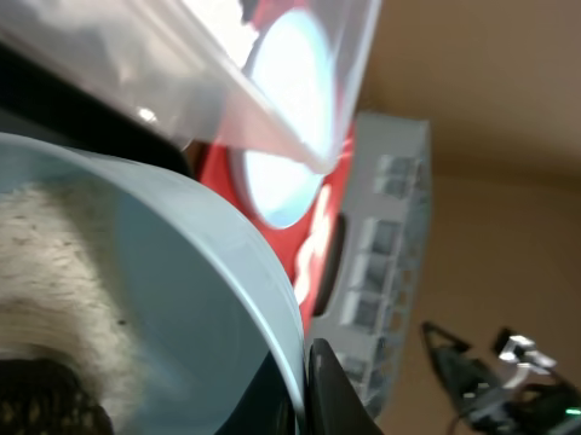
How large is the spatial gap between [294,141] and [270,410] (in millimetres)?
116

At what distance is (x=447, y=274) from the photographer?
1.061 m

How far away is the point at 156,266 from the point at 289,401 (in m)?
0.053

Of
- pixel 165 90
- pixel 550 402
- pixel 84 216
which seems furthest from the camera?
pixel 550 402

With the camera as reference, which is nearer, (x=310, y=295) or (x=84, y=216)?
(x=84, y=216)

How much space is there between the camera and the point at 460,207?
108.6 cm

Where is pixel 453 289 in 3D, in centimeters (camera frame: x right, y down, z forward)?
(44.3, 19.6, 104.8)

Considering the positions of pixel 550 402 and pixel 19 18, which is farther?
pixel 550 402

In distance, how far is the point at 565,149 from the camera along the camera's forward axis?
78.1cm

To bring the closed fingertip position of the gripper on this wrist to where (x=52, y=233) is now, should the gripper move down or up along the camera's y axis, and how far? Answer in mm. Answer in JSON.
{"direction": "up", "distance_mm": 30}

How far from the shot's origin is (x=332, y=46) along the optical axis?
0.677 ft

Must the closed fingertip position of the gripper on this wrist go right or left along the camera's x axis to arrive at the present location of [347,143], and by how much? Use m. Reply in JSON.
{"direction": "right", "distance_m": 0.075}

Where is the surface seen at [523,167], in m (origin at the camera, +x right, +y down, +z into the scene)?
(0.559, -0.120, 0.916)

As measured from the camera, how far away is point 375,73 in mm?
631

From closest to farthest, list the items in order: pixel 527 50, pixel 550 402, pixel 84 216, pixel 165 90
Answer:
pixel 84 216, pixel 165 90, pixel 550 402, pixel 527 50

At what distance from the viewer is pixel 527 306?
0.977 m

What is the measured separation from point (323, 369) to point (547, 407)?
21.91 inches

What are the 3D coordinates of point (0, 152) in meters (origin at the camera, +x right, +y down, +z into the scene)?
(-0.068, -0.015, 0.094)

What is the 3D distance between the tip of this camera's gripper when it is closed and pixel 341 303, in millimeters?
439

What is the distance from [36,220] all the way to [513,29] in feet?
1.944

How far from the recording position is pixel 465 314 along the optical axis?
1024mm

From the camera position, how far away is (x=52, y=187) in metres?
0.102

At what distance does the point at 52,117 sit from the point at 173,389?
122 mm

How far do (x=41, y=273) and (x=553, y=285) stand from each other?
1.145 meters

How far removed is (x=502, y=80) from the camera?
0.612 m

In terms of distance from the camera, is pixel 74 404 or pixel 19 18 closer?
pixel 74 404

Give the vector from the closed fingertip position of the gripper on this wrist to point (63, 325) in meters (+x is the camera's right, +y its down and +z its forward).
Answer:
(-0.061, -0.006, 0.008)
